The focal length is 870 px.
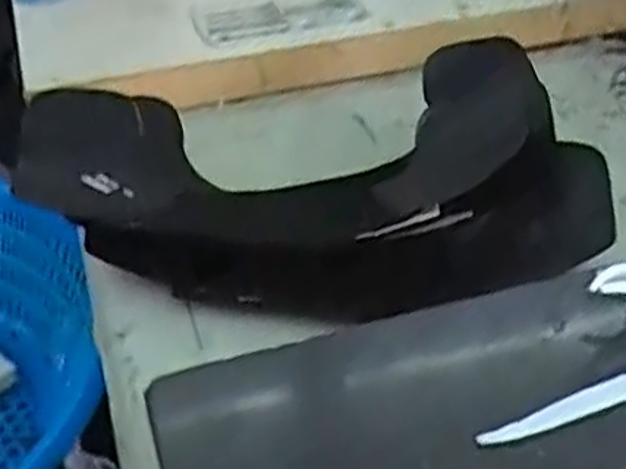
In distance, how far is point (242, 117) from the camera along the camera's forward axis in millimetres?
699

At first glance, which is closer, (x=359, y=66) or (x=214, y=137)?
(x=214, y=137)

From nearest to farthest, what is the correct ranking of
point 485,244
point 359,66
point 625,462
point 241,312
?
1. point 625,462
2. point 241,312
3. point 485,244
4. point 359,66

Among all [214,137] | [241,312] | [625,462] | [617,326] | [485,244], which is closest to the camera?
[625,462]

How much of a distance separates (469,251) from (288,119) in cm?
22.0

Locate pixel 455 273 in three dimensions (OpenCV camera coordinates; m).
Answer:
(0.092, 0.025, 0.557)

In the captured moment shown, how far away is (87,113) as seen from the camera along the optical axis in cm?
59.7

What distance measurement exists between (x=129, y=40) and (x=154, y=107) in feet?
1.135

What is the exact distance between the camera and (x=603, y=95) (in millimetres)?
718

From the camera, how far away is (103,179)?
21.83 inches

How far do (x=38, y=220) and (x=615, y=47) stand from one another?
0.576m

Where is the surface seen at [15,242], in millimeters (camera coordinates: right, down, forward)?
(-303, 8, 889)

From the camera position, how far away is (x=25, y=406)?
2.682ft

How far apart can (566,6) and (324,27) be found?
227 mm

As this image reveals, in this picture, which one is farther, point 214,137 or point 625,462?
point 214,137

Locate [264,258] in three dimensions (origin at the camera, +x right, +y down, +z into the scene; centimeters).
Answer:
(-2.9, 1.4, 51.4)

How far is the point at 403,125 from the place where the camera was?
0.683 meters

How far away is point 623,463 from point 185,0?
0.672 m

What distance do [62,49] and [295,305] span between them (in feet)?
1.602

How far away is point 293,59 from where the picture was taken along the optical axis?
730 millimetres

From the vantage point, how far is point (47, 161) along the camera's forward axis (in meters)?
0.541

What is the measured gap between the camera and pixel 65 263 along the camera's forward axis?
0.847 m

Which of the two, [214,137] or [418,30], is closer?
[214,137]
